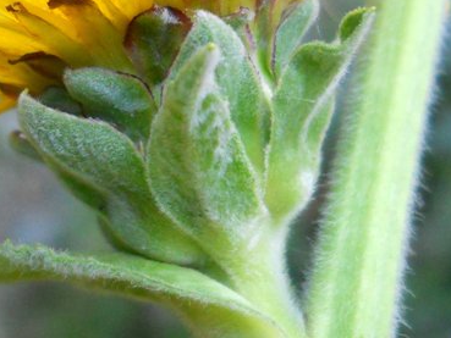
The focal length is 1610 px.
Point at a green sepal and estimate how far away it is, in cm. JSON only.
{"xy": [307, 114], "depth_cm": 13.0}
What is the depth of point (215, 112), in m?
0.12
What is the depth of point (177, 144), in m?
0.13
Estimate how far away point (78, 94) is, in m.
0.13
